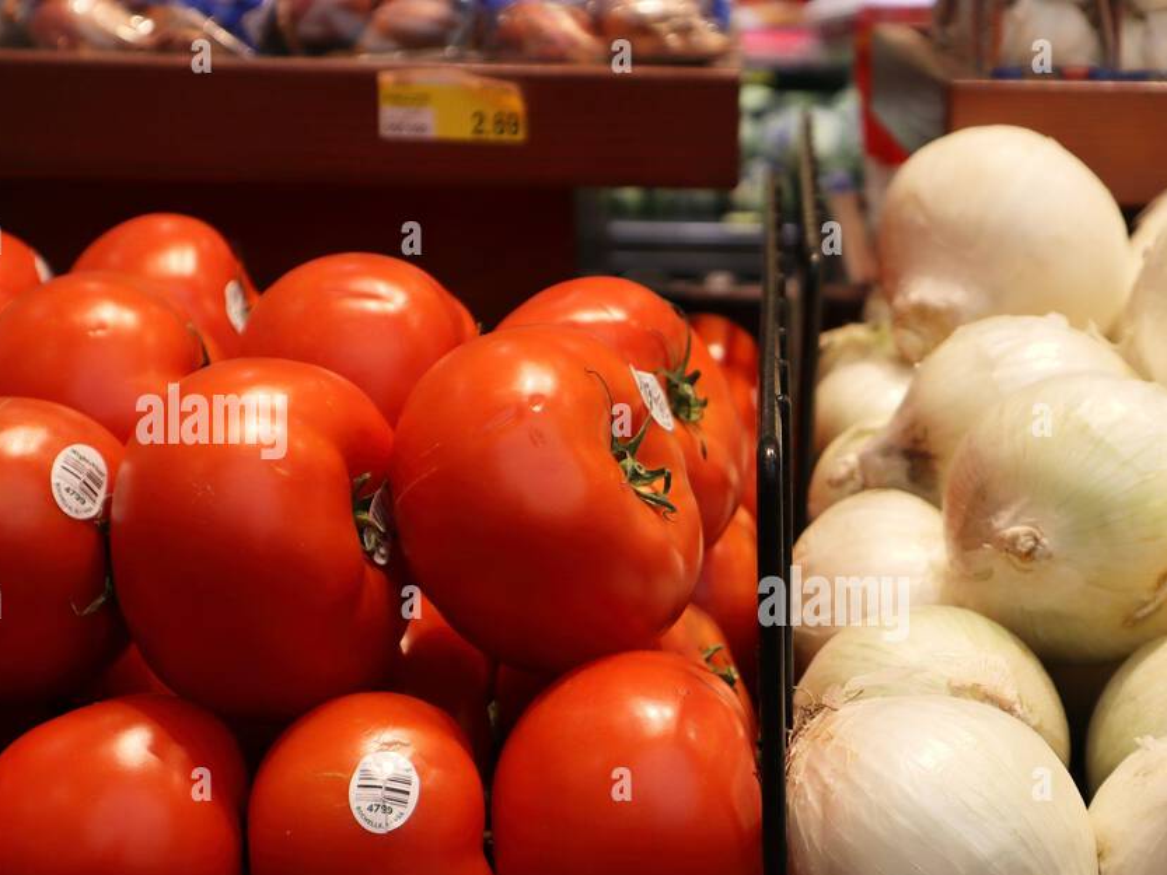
Seen from the camera, the red tomato near 541,503 lies at a depth of 606 millimetres.
From the lens, the black plastic divider is about 560 millimetres away.
The price tag on shelf edge near 450,108 has a depth from the camera of 920 millimetres.
Point 631,744 lies at roughly 596 millimetres from the camera.
From the price tag on shelf edge near 450,108 to the black plastic divider near 774,539 it is 424 millimetres.
Point 629,672 lies at roughly 614 millimetres from the camera.
